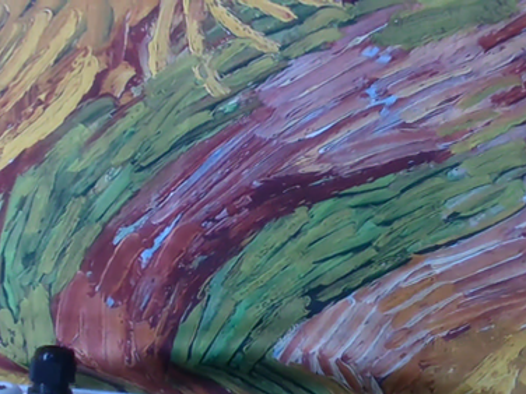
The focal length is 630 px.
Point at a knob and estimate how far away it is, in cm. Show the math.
Location: (51, 372)
Edges: (31, 380), (73, 381)
Span in pixels = sqrt((73 - 31)^2 + (381 - 380)^2) = 42 px
True span: about 2.2 cm
Distance = focal length * true span / span in pixels = 630 * 2.2 / 42 = 33.0 cm
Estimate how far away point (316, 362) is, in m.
0.419
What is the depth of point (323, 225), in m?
0.426
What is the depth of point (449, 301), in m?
0.423
